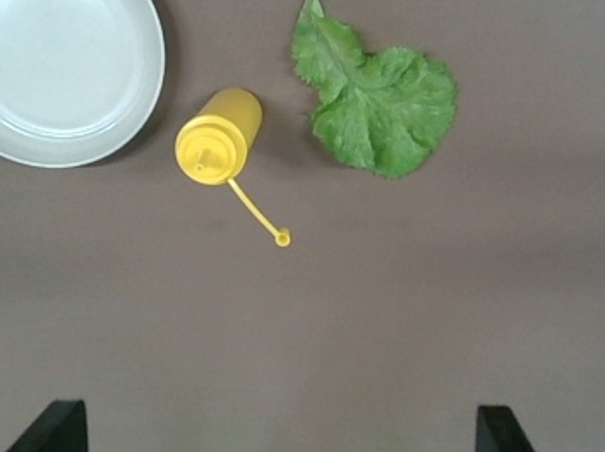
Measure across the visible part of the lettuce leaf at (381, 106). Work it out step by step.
Physical span ≈ 14.3 cm
Endpoints: (294, 59), (440, 139)
Span in the image = √((440 - 294)² + (139 - 59)²) = 166 px
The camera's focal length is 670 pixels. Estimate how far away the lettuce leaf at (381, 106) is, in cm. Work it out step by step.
Depth = focal length × physical span / span in the image = 670 × 14.3 / 166 = 57.7 cm
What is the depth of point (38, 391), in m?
0.650
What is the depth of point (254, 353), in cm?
64.1
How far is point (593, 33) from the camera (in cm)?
55.7
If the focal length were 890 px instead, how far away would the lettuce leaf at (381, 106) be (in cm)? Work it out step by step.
Depth = focal length × physical span / span in the image = 890 × 14.3 / 166 = 76.7 cm
